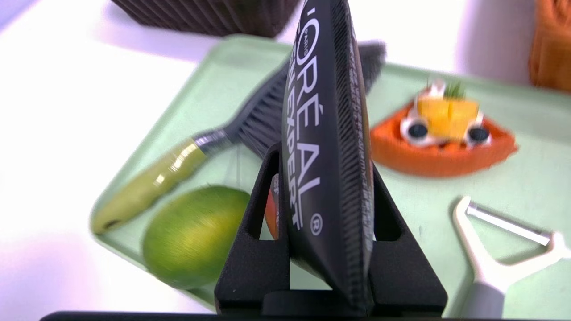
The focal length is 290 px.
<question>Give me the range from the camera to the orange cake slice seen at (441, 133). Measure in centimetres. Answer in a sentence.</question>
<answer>I'd say 20.2 centimetres.</answer>
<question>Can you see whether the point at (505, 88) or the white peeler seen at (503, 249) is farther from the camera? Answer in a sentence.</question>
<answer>I think the point at (505, 88).</answer>
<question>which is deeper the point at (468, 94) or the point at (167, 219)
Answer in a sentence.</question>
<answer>The point at (468, 94) is more distant.</answer>
